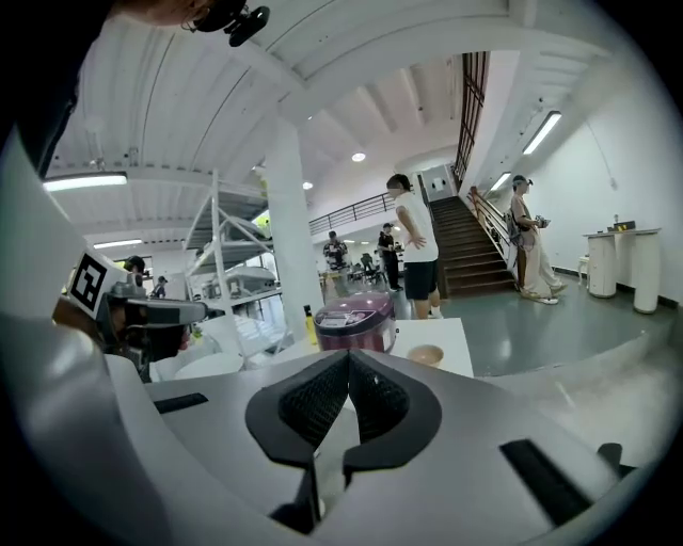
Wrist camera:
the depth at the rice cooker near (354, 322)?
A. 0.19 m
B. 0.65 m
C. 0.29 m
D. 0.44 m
D
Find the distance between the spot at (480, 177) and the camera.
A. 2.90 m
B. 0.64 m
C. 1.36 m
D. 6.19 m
A
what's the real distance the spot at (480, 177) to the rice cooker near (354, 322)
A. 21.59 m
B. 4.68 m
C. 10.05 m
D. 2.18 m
B
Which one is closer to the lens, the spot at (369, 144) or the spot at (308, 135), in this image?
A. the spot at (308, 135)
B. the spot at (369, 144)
A
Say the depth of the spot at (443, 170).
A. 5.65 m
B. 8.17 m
A
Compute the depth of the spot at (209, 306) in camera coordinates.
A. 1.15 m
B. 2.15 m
A
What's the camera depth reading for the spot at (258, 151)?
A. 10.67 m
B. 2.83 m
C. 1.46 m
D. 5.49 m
C
